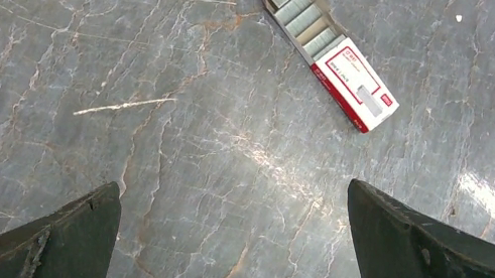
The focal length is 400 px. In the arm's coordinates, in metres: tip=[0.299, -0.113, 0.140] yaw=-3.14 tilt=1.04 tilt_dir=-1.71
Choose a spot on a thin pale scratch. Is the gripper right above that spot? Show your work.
Thin pale scratch: at (154, 101)
Going straight down, the gripper lands at: (189, 197)
Error right in the picture ≈ -0.025 m
Error up in the picture ≈ 0.067 m
Picture right, in the arm's axes = (cos(yaw), sin(yaw)) = (cos(-3.14), sin(-3.14)) = (-1.000, -0.002)
Picture up, in the arm's axes = (-sin(yaw), cos(yaw)) = (0.002, -1.000)
Move = error right × picture right + error up × picture up = -0.025 × (-1.000, -0.002) + 0.067 × (0.002, -1.000) = (0.025, -0.067) m
Goal = tip + move = (0.299, -0.113) + (0.025, -0.067) = (0.324, -0.180) m
Distance to move = √(0.025² + (-0.067)²) = 0.072 m
Lined up (within 0.02 m)? 0.072 ≥ 0.02, so no
